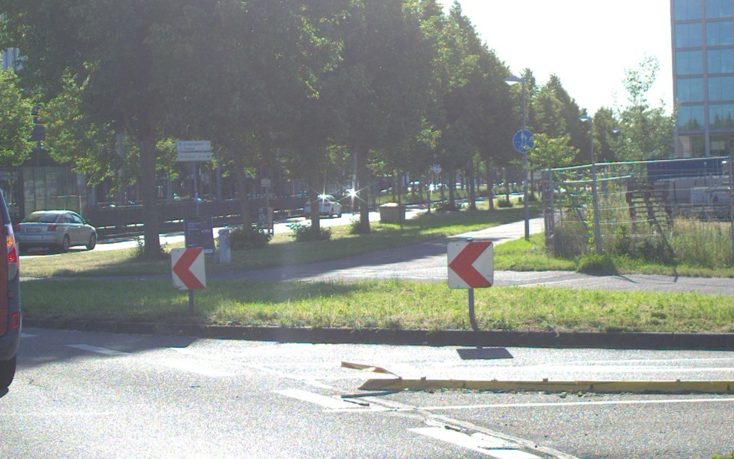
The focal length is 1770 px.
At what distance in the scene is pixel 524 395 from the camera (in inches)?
533

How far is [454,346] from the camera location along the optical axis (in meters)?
18.5

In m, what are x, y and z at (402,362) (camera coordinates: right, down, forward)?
(0.34, 1.26, 16.86)

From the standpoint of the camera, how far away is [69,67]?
41.9 metres

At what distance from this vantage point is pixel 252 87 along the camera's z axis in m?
41.9

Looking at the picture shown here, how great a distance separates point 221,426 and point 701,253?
66.8 feet

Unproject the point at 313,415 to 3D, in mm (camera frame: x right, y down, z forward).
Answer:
(-376, 1315, 12632)

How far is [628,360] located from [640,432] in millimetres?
5402

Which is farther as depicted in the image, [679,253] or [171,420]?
[679,253]

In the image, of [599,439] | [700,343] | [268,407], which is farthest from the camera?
[700,343]

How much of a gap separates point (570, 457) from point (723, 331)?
7.87 metres

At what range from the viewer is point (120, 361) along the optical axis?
56.8ft

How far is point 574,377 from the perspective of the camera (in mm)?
15105

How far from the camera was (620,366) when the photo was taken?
16097mm

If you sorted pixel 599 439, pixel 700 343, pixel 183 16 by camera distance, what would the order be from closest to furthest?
pixel 599 439 → pixel 700 343 → pixel 183 16

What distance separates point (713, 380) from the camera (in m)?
14.6

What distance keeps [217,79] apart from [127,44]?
7.41 feet

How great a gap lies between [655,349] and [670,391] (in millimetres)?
4410

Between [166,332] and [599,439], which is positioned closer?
[599,439]

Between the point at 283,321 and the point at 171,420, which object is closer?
the point at 171,420

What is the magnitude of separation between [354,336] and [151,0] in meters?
23.2

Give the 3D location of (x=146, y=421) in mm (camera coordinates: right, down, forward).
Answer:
(-1533, 1325, 12322)

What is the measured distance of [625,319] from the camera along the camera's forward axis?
18.8m
